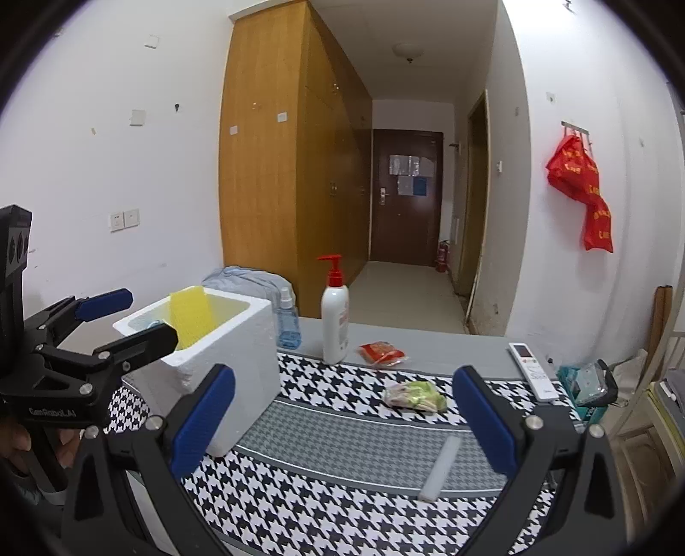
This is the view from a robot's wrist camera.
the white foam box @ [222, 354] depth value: 265 mm
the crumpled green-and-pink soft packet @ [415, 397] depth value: 359 mm
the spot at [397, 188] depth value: 3590 mm
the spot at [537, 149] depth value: 889 mm
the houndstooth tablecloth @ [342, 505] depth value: 221 mm
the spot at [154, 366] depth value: 225 mm
